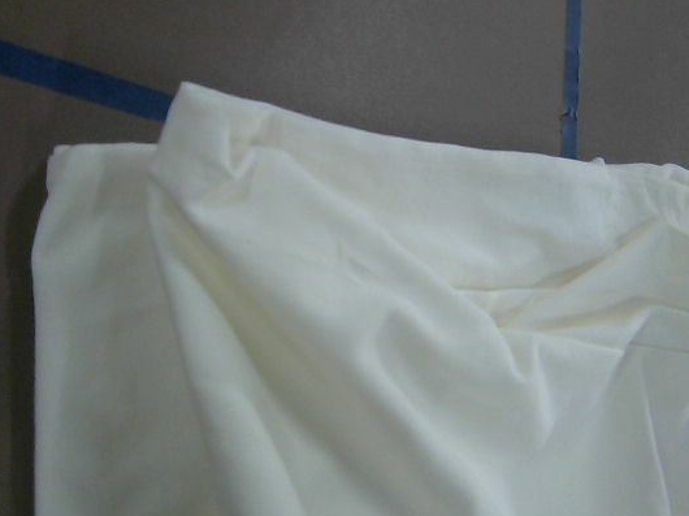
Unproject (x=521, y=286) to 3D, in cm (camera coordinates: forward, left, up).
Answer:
(24.1, -7.1, -1.2)

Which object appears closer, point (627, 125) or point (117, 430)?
point (117, 430)

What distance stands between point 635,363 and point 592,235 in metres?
0.06

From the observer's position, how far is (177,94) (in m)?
0.19

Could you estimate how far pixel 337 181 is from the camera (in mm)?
206

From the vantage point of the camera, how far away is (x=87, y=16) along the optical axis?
0.609 ft

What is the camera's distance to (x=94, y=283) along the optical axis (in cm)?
17.1

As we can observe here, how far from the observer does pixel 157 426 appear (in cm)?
17.2

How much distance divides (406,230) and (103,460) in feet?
0.40

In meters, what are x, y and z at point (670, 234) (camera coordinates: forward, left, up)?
(0.282, -0.154, 0.011)

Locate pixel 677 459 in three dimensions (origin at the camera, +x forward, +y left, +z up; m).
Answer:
(0.274, -0.156, -0.094)

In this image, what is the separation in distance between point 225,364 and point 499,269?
11.5 cm

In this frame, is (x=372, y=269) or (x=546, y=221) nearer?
(x=372, y=269)

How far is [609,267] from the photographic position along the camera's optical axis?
262 mm

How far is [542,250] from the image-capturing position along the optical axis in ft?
0.81

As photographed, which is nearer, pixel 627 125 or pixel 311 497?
pixel 311 497

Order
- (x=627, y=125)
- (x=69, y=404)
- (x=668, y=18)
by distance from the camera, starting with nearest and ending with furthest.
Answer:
(x=69, y=404) → (x=627, y=125) → (x=668, y=18)

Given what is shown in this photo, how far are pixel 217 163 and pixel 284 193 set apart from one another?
0.87 inches

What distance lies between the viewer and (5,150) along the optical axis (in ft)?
0.56

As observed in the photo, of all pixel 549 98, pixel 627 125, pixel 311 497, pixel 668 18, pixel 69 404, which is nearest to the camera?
pixel 69 404

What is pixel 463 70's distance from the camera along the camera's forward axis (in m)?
0.25

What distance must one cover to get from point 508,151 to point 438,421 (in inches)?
4.39
